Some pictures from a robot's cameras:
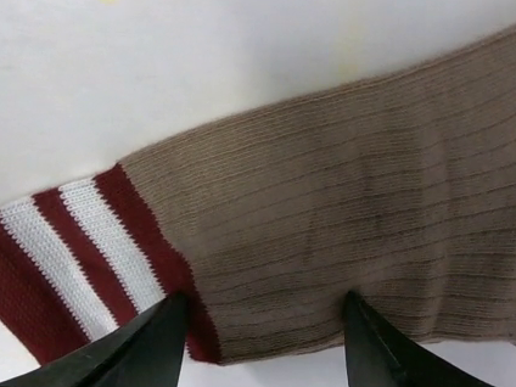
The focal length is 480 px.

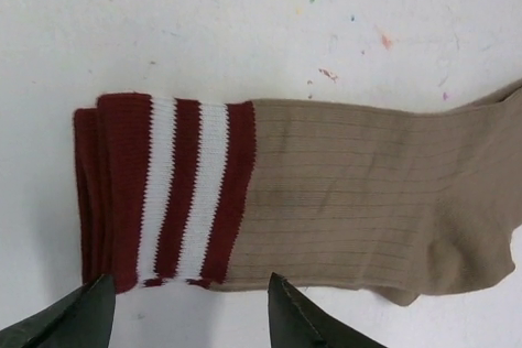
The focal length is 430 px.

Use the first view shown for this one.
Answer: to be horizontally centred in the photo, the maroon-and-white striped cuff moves right.
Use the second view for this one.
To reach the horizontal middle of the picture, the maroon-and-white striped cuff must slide right.
